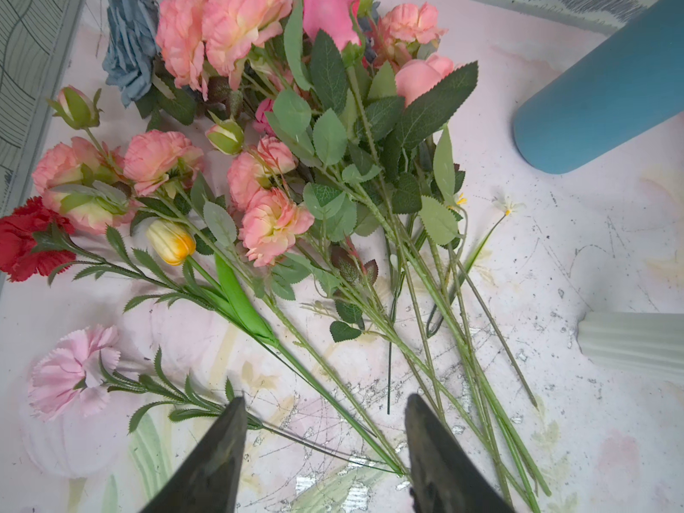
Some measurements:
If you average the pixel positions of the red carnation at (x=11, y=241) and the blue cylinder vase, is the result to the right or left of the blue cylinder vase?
left

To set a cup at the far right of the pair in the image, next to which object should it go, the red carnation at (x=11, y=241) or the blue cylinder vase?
the blue cylinder vase

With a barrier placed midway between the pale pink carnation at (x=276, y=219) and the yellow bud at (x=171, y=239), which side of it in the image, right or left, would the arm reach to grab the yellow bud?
left

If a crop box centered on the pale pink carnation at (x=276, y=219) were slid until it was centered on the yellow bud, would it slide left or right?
left

